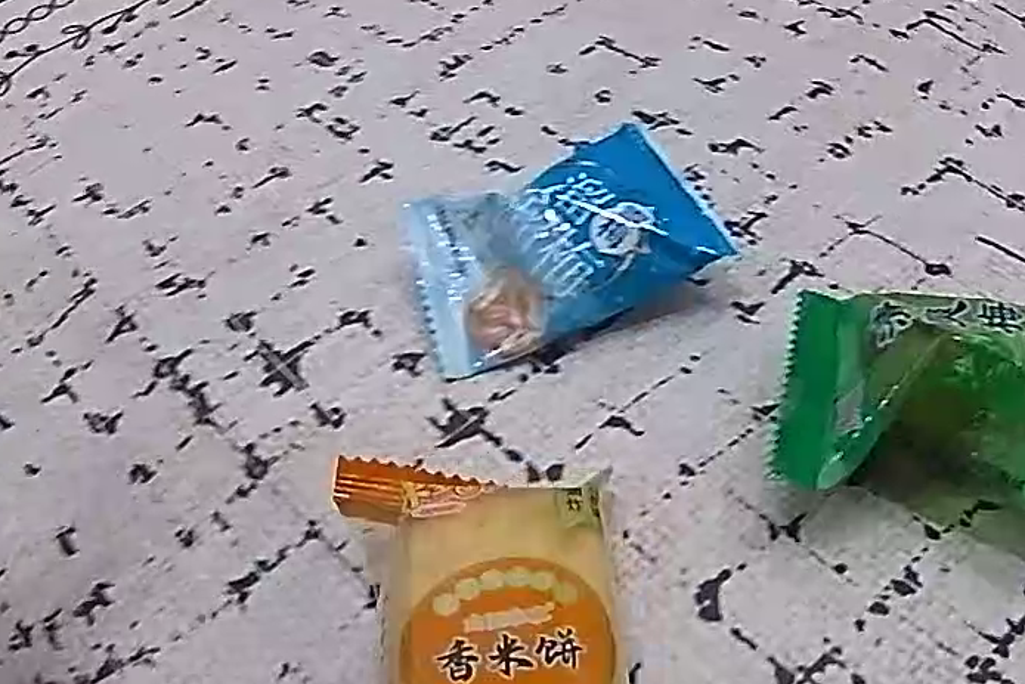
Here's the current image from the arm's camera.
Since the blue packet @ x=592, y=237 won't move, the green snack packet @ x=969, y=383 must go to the left in the image to meet it.
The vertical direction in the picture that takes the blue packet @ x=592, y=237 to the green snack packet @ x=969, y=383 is down.
